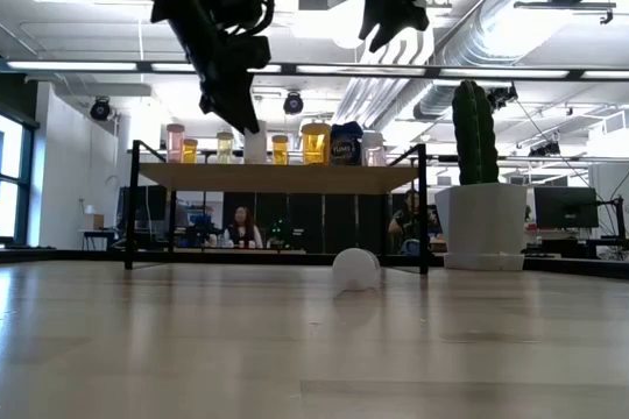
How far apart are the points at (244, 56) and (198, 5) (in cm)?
12.6
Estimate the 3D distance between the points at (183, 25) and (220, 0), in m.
0.065
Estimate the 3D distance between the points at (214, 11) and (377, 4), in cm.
23.0
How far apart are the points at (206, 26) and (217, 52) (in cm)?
9.0
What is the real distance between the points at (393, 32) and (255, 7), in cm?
20.8
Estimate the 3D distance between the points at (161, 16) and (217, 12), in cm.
7.8
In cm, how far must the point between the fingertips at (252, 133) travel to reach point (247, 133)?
1.3
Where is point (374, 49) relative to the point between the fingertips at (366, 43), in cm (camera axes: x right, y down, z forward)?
1.5, 0.4, 1.1
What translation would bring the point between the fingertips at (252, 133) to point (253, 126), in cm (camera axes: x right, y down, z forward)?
0.3, -0.6, -1.8
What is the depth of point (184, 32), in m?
0.518
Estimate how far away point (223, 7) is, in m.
0.534
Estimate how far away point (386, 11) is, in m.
0.527
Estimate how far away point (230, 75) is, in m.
0.502
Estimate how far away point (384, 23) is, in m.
0.578
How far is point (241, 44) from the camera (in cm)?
46.2
